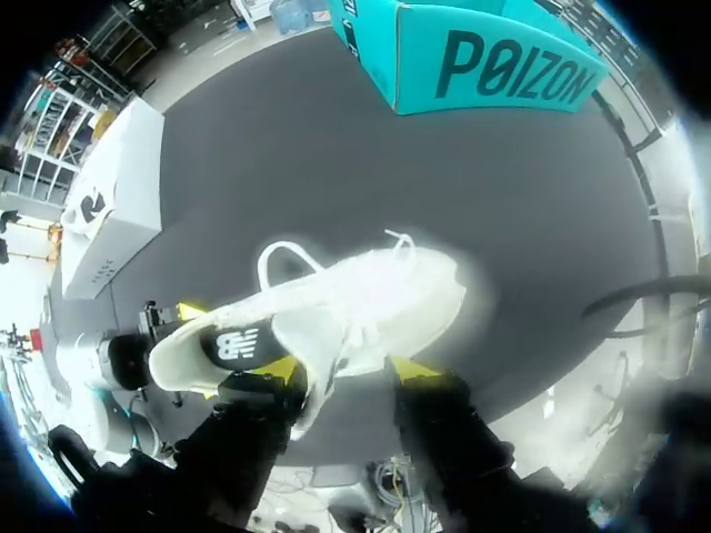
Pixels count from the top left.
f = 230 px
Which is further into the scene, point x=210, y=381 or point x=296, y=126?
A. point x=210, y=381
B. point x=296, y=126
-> B. point x=296, y=126
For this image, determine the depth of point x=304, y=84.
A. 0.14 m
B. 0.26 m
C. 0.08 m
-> B. 0.26 m
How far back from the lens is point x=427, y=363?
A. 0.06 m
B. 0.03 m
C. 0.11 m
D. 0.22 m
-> D. 0.22 m
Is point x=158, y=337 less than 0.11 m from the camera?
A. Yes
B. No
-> B. No
